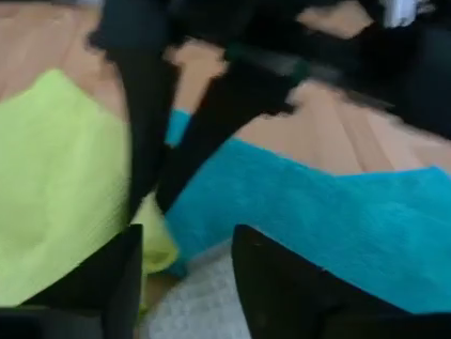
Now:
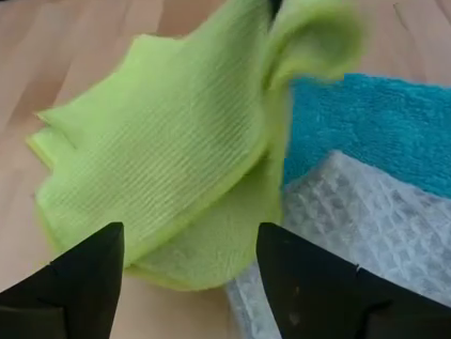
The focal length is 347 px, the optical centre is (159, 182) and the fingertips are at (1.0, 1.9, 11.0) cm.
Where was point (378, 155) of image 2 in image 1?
[284, 229]
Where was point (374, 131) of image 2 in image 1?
[282, 205]
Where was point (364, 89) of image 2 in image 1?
[277, 167]
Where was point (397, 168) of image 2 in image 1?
[296, 242]
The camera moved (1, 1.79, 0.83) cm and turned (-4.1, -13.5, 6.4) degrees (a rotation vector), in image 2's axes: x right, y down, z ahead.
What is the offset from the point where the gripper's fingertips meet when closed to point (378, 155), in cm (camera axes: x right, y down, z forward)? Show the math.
In image 1: (284, 229)
Lens distortion: small
With the camera's turn undone = (284, 229) rotated by (4.1, 13.5, -6.4) degrees = (390, 187)
Disparity in y = 187 − 155 = 32 px
Pixels from centre = 187 − 182 = 5 px
Depth = (focal length × move down − pixels from centre × move ahead) ÷ disparity = (347 × 1.79 − 5 × 0.83) ÷ 32 = (621.13 − 4.15) ÷ 32 = 616.98 ÷ 32 = 19.3 cm
Right of the camera ≈ 12.4 cm
Down from the camera ≈ -1.5 cm
From the fingertips = (right, down, depth) − fingertips = (12.4, -1.5, 19.3) − (1.0, 1.9, 11.0) = (11.4, -3.4, 8.3) cm
If I closed now, would that point be between the fingertips? no
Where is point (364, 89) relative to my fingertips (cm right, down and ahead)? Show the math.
In image 1: (277, 167)
Lens distortion: small
With the camera's turn undone = (277, 167) rotated by (4.1, 13.5, -6.4) degrees = (375, 119)
Disparity in y = 119 − 89 = 30 px
Pixels from centre = 119 − 182 = -63 px
Depth = (focal length × move down − pixels from centre × move ahead) ÷ disparity = (347 × 1.79 − (-63) × 0.83) ÷ 30 = (621.13 − (-52.29)) ÷ 30 = 673.42 ÷ 30 = 22.4 cm
Right of the camera ≈ 13.4 cm
Down from the camera ≈ -6.1 cm
From the fingertips = (right, down, depth) − fingertips = (13.4, -6.1, 22.4) − (1.0, 1.9, 11.0) = (12.4, -8.0, 11.4) cm
If I closed now, would that point be between the fingertips? no
